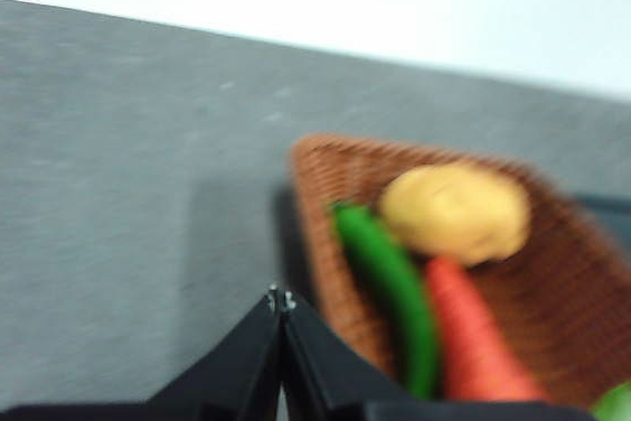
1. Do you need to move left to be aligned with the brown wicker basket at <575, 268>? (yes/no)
No
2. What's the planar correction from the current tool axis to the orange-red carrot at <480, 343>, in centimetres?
9.6 cm right, then 8.1 cm down
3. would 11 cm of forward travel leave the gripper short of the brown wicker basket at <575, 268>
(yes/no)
Yes
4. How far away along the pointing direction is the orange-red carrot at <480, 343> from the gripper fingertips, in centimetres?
10.5 cm
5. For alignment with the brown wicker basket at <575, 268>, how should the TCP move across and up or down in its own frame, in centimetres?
17.9 cm right, then 7.7 cm down
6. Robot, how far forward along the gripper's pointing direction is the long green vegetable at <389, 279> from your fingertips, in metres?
0.142 m
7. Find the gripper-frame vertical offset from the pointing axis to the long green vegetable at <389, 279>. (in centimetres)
6.7 cm down
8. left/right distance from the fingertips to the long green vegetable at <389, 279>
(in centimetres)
5.9 cm right
